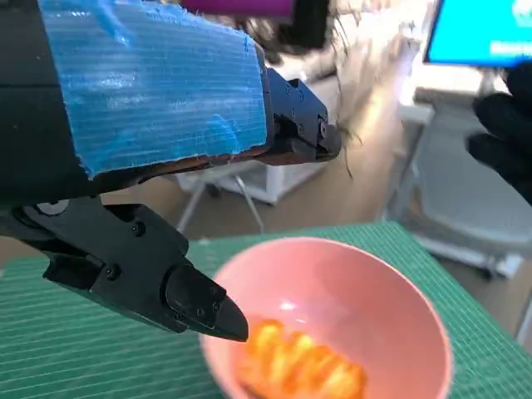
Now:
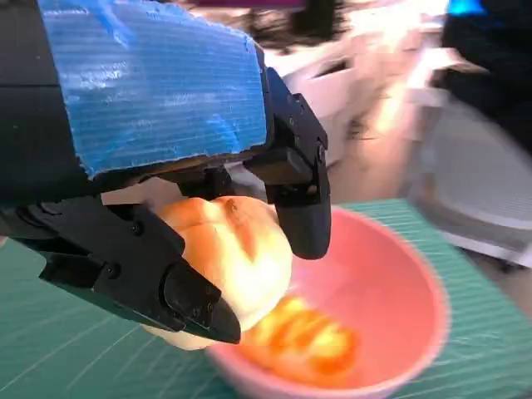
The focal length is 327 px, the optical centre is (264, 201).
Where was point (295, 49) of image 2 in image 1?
[282, 58]
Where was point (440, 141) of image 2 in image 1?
[425, 158]
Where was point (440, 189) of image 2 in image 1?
[426, 203]
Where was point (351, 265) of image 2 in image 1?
[353, 298]
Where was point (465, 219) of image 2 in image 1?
[449, 232]
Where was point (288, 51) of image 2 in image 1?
[275, 60]
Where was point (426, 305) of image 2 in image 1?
[429, 343]
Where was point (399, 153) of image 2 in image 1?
[383, 162]
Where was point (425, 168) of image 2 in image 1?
[411, 183]
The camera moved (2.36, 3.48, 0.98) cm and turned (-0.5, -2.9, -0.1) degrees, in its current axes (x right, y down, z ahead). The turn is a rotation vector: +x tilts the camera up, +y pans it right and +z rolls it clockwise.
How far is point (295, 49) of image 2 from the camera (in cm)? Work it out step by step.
Match in image 1: (282, 58)
Lens distortion: small
Corrected for the turn = (282, 58) rotated by (0.5, 2.9, 0.1) degrees = (299, 54)
Parallax in y = 54 - 49 = 5 px, too small to triangulate
Depth ≈ 139.5 cm
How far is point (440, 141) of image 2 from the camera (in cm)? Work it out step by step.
Match in image 1: (425, 158)
Lens distortion: small
Corrected for the turn = (425, 158) rotated by (0.5, 2.9, 0.1) degrees = (446, 154)
Parallax in y = 154 - 141 = 13 px
Pixels from centre = 154 - 201 = -47 px
Depth = (focal length * move down - pixels from centre * move ahead) / parallax = (327 * 3.48 - (-47) * 0.98) / 13 = (1137.96 - (-46.06)) / 13 = 1184.02 / 13 = 91.1 cm
